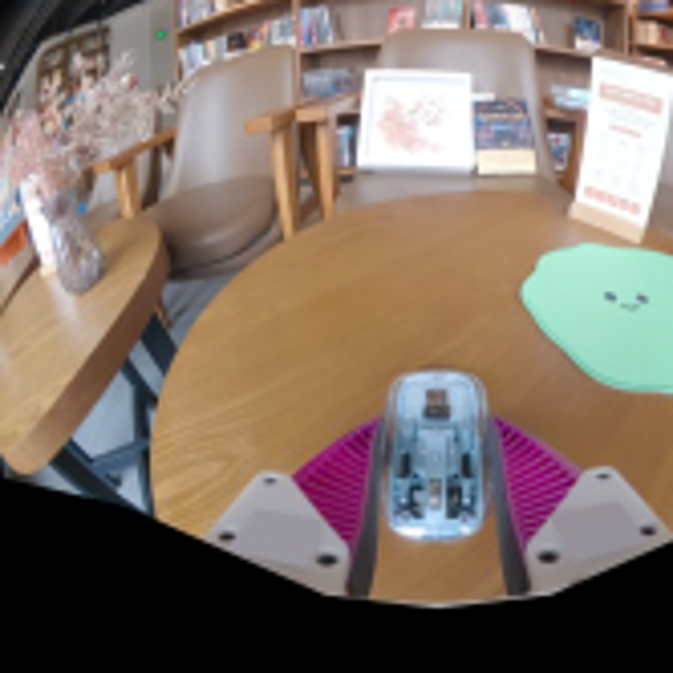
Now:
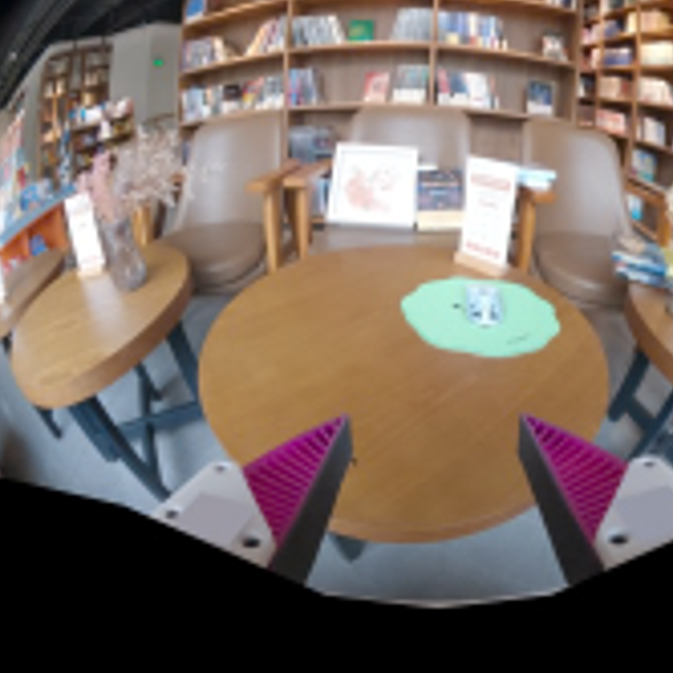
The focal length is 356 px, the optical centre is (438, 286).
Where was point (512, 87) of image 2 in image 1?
[556, 22]
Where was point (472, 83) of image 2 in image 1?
[512, 14]
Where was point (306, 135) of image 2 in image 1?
[323, 78]
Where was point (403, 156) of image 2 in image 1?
[452, 82]
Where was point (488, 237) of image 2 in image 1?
[623, 181]
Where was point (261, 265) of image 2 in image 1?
[273, 230]
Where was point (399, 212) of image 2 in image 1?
[452, 152]
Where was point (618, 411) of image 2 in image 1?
out of view
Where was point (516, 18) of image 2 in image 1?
out of view
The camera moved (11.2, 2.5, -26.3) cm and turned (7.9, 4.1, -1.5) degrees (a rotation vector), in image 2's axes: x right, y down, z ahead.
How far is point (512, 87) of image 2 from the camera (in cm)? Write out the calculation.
Same point in image 1: (556, 22)
Lens distortion: too large to triangulate
Depth by eye ≈ 207.7 cm
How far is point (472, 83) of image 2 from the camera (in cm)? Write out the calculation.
Same point in image 1: (512, 14)
Lens distortion: too large to triangulate
Depth by eye ≈ 185.6 cm
